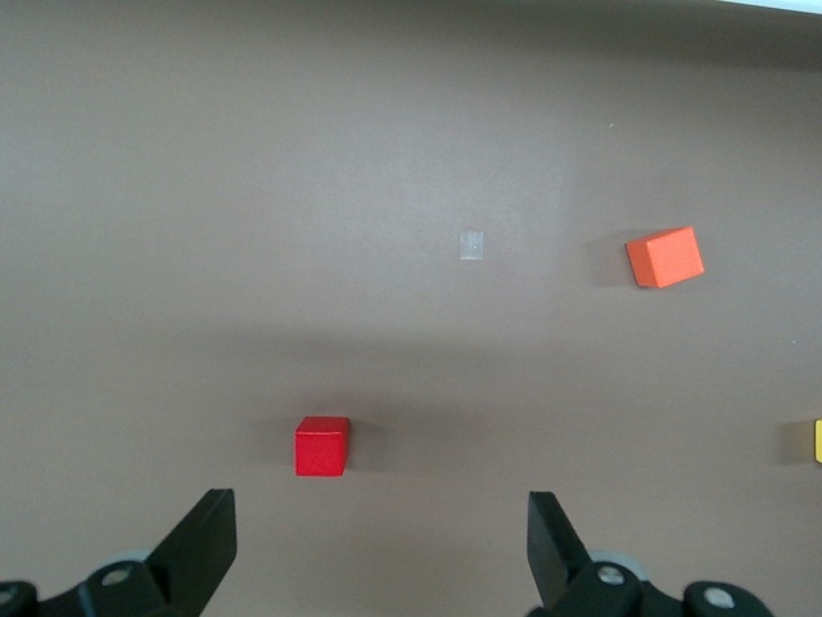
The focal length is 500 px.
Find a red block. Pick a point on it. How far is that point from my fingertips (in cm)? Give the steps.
Where the fingertips would meet: at (383, 502), depth ≈ 16.4 cm
Red block: at (321, 437), depth ≈ 50.1 cm
Forward = object depth − fingertip depth = 50.1 − 16.4 = 33.7 cm
Right of the fingertips ≈ -8.4 cm
Down from the fingertips ≈ 6.2 cm
Straight-line distance = √(forward² + right² + down²) = √(33.7² + (-8.4)² + 6.2²) = 35.3 cm
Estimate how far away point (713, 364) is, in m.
0.56
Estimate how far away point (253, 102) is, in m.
0.52
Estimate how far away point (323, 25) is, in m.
0.51
